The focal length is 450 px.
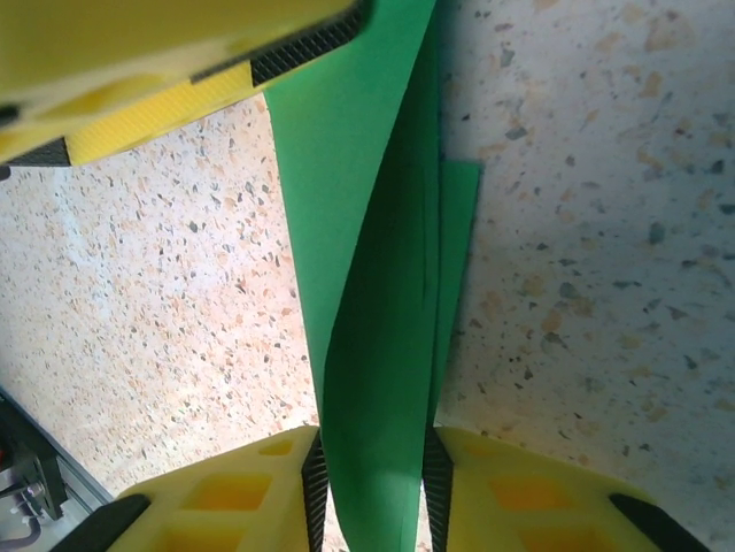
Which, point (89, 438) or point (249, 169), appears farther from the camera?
point (89, 438)

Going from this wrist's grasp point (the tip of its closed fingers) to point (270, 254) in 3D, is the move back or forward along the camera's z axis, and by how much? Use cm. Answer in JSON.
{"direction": "forward", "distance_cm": 2.5}

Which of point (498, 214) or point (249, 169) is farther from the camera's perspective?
point (249, 169)

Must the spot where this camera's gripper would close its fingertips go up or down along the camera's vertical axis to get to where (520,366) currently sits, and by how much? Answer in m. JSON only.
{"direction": "up", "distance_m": 0.018}

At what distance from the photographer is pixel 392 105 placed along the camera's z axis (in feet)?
0.25

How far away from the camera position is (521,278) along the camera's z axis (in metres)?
0.08

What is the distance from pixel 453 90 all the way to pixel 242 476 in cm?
7.2

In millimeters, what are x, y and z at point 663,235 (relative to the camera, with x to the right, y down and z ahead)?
(44, -7, 66)

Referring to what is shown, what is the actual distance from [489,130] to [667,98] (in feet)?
0.08

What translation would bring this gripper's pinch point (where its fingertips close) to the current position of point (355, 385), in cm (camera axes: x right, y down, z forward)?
(-0.4, -1.1, 0.7)

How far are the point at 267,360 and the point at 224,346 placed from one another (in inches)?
0.78

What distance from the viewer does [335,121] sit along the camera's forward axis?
0.09 meters

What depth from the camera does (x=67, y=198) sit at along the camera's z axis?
179mm

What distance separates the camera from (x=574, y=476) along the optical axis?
6.7 cm

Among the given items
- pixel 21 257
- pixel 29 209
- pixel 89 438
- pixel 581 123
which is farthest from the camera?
pixel 89 438

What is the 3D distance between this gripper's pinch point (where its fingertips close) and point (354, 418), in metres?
0.01

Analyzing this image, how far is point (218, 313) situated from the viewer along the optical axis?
14.0 cm

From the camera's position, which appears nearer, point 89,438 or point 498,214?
point 498,214

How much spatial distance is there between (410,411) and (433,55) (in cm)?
6.9

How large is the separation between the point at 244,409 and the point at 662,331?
123 mm

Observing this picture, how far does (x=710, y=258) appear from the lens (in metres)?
0.06

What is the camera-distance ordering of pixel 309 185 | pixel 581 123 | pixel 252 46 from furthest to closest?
pixel 309 185
pixel 581 123
pixel 252 46

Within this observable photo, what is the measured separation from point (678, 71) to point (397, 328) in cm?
6.2

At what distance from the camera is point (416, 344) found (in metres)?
0.09

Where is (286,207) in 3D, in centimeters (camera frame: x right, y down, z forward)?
(-1.9, -1.6, 10.1)

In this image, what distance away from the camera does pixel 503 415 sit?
0.299ft

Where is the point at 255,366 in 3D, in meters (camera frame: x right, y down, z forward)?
(-0.035, 0.026, 0.137)
